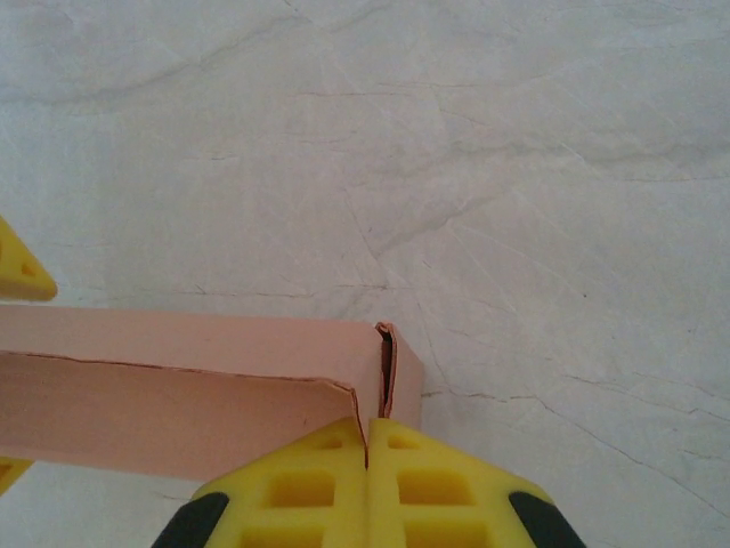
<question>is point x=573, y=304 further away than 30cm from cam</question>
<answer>No</answer>
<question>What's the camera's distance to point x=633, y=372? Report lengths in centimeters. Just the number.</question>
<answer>19</answer>
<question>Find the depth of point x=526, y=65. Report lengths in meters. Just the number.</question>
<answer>0.24</answer>
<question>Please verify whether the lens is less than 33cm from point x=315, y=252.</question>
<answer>Yes</answer>
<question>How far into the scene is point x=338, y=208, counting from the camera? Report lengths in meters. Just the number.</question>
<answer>0.24</answer>
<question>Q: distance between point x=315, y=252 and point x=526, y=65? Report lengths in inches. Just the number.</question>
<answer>6</answer>
